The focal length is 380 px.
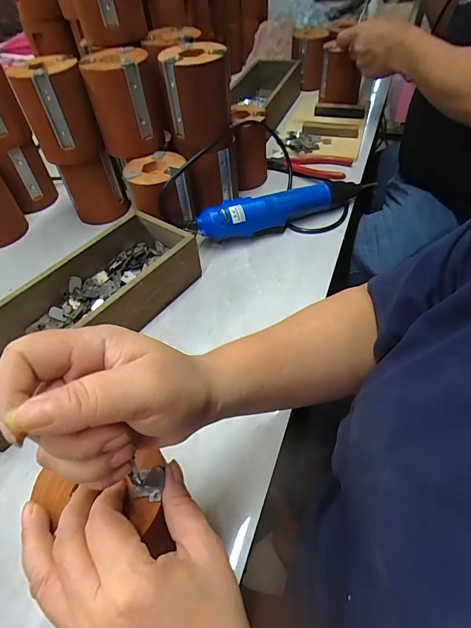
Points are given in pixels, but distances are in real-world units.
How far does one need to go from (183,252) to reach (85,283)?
0.406 ft

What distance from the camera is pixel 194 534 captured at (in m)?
0.20

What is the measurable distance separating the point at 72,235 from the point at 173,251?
22.6 centimetres

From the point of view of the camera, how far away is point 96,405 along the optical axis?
0.15 meters

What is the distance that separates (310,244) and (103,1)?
37.3 centimetres

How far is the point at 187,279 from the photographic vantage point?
1.515 ft

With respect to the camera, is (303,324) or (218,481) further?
(218,481)

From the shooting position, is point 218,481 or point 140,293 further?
point 140,293

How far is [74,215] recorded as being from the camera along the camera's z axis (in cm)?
58.7

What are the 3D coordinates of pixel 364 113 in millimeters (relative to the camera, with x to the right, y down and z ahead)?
(248, -385, 726)

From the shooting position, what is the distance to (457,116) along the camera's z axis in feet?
1.68

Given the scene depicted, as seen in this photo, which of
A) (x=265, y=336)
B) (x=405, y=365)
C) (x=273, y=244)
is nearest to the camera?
(x=405, y=365)

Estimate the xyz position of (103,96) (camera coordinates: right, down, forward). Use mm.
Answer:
(-152, -250, 433)

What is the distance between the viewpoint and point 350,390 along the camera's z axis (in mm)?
289

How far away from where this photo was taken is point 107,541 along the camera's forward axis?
181 millimetres

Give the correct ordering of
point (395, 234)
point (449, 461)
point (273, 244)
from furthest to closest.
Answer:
point (395, 234), point (273, 244), point (449, 461)

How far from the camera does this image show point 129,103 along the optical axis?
1.454 feet

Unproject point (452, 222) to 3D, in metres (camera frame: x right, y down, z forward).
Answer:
(0.354, -0.150, 0.616)

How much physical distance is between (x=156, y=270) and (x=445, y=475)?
12.74 inches

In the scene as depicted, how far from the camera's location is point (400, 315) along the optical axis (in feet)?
0.85

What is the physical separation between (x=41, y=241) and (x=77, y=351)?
0.45 metres

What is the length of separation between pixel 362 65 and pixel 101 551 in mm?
769

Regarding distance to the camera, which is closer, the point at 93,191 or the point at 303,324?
the point at 303,324
